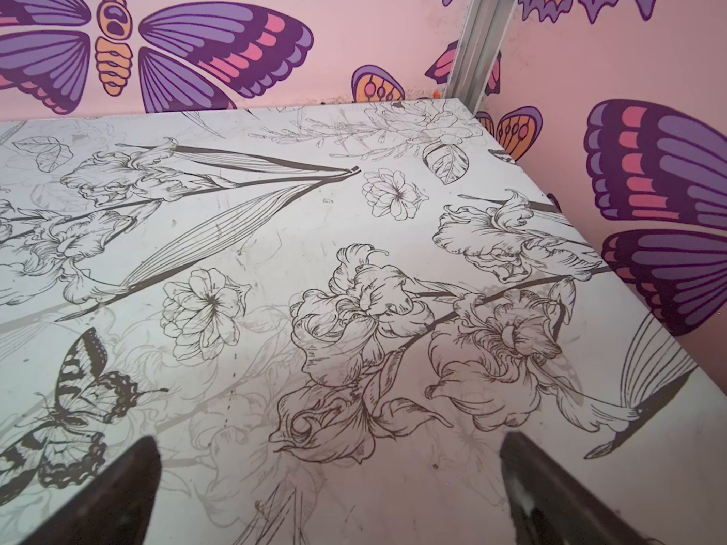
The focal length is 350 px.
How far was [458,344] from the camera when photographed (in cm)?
22.3

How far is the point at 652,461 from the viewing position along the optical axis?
0.20 metres

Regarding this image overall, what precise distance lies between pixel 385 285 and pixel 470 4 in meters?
0.35

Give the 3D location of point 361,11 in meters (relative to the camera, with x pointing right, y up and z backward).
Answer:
(-0.003, 0.263, -0.369)

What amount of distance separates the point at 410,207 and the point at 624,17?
0.702 feet

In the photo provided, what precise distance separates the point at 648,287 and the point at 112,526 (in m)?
0.36

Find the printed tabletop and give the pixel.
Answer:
(218, 232)

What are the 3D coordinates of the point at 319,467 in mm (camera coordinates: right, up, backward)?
(-22, -88, -170)

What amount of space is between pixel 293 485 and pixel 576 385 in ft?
0.55

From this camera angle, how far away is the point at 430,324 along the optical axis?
0.23m

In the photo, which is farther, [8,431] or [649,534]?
[649,534]

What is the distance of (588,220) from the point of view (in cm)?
34.3

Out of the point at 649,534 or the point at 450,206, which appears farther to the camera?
the point at 450,206

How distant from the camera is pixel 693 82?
0.25 meters

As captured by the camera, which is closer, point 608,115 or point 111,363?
point 111,363

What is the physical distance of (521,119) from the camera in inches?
15.69

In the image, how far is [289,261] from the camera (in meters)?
0.24

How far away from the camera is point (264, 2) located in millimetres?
336
